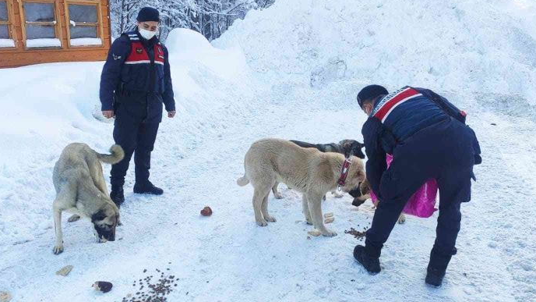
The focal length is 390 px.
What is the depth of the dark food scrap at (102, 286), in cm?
368.0
